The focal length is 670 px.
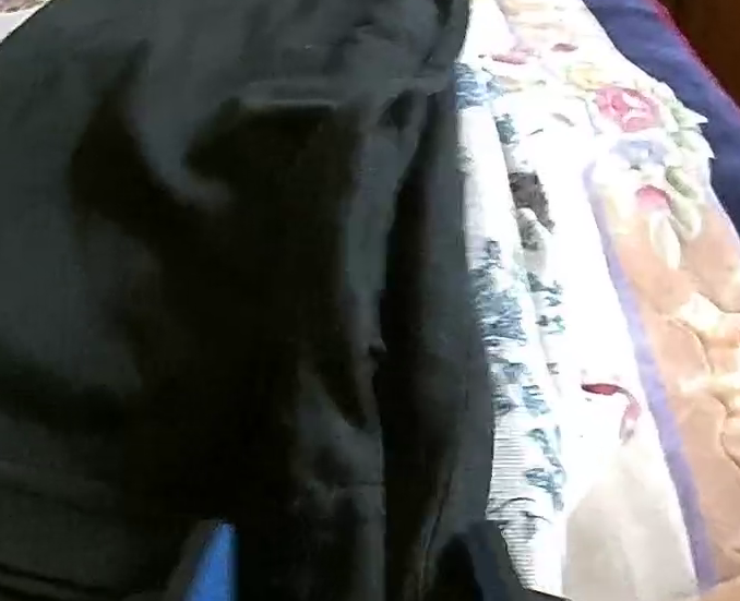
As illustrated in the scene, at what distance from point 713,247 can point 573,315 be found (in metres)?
0.173

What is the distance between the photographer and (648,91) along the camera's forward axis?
815 millimetres

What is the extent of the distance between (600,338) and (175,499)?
42.8 centimetres

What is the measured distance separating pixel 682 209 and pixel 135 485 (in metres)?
0.601

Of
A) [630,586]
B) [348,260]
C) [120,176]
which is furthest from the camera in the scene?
[630,586]

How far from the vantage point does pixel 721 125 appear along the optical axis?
0.739 metres

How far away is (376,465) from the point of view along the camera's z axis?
4.97 inches

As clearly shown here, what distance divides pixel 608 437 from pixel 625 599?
4.71 inches

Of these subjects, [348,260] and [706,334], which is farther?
[706,334]

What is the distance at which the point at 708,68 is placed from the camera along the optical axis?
1.631 m

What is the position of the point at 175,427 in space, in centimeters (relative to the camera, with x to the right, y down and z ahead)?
(-4.7, 3.0, 15.8)

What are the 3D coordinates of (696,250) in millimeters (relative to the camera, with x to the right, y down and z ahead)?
(298, -51, 575)

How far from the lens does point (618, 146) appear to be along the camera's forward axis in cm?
71.0

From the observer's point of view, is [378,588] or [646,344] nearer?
[378,588]

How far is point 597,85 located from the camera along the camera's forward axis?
0.822 meters

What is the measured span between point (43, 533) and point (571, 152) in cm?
67.0

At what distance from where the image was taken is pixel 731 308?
1.705 ft

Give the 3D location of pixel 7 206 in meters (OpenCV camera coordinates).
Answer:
(-0.123, -0.034, 0.209)

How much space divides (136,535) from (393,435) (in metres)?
0.067

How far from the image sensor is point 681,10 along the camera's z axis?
68.38 inches

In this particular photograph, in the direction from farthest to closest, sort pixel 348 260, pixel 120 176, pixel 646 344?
1. pixel 646 344
2. pixel 120 176
3. pixel 348 260

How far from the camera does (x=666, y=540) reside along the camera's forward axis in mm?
385
